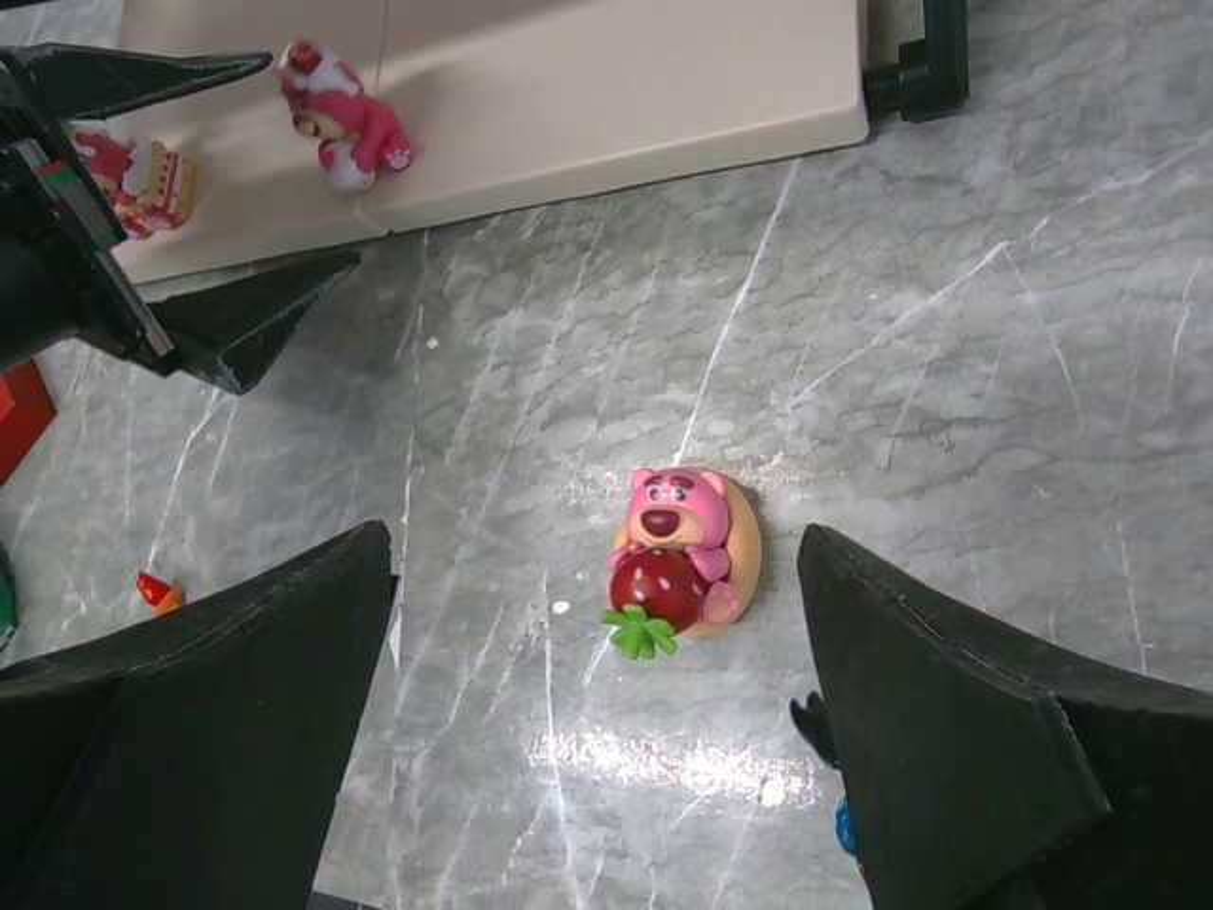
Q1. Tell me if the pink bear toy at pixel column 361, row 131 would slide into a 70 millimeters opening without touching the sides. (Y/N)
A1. Y

